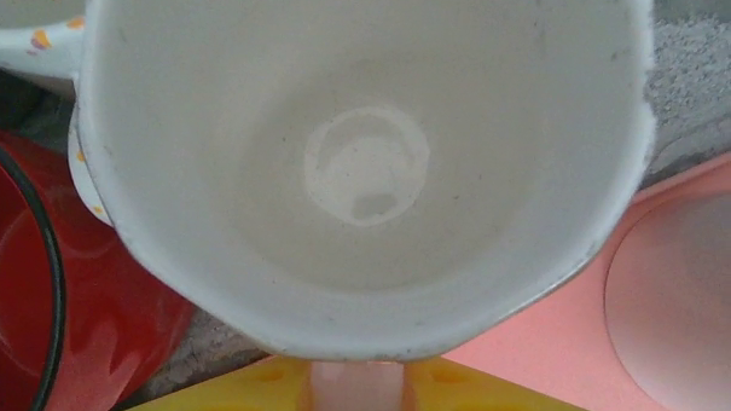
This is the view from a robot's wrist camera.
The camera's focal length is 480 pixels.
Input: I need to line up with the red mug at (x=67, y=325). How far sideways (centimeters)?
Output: Left: 5.7 cm.
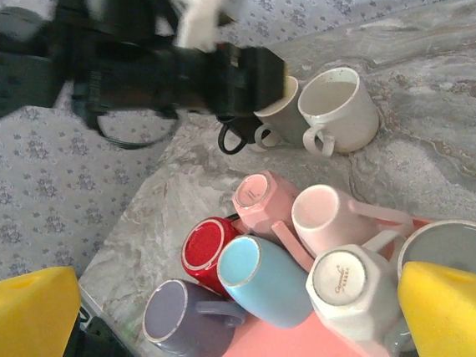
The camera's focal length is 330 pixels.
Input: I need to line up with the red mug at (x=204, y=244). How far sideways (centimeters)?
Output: Left: 4.1 cm.
